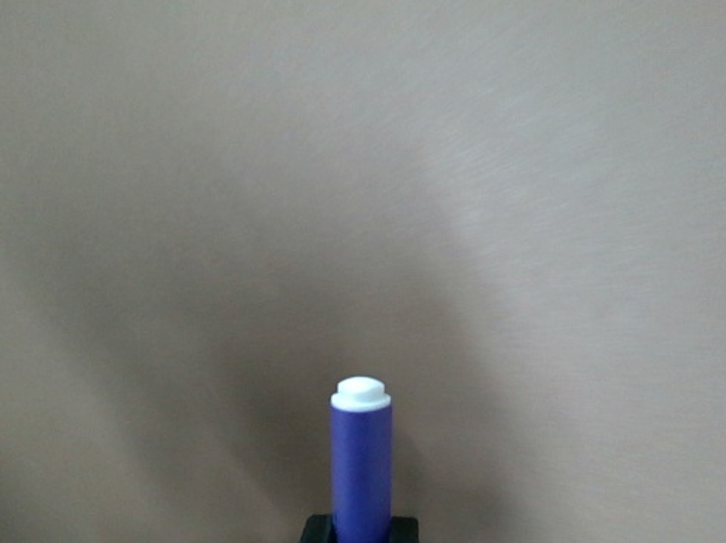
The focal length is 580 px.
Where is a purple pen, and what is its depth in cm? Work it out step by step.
Location: (360, 479)
Opposite edges: (334, 531), (389, 531)
Span in the image = 389 - 334 = 55 px
Physical span ≈ 1.4 cm
Distance from the camera = focal length * physical span / span in the image = 580 * 1.4 / 55 = 14.8 cm
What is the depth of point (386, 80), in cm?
15.4
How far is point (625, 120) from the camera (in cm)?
15.2
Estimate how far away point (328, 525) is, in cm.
15.4
